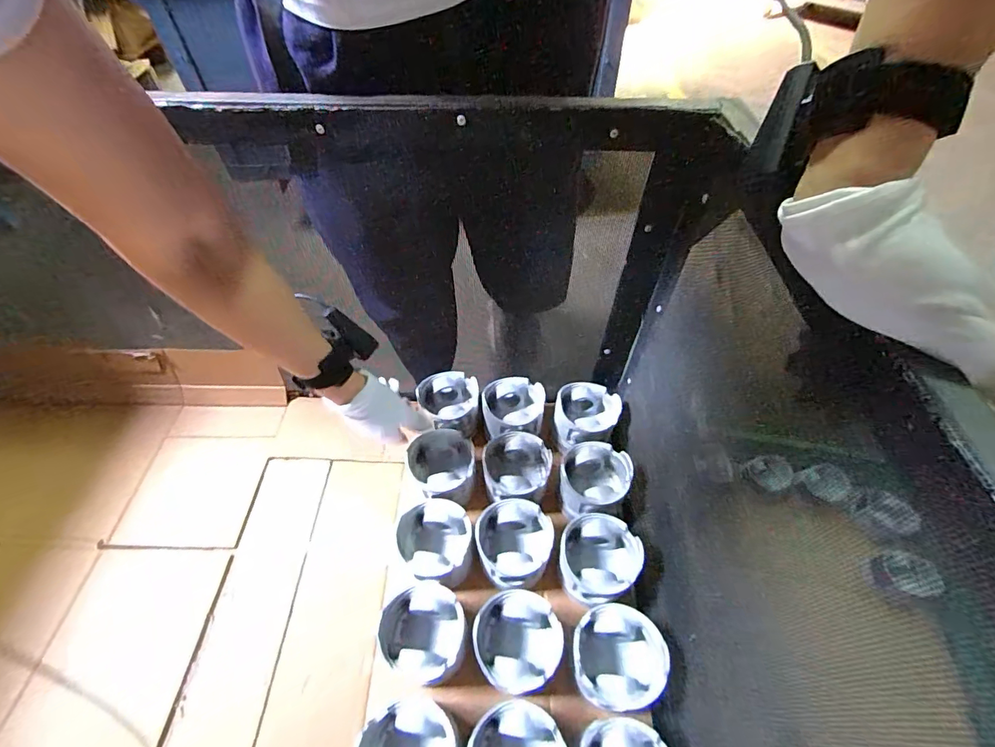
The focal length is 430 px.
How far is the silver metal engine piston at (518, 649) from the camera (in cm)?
48.5
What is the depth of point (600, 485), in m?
0.57
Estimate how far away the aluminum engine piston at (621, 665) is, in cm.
47.3
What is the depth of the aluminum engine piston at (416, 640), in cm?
50.0
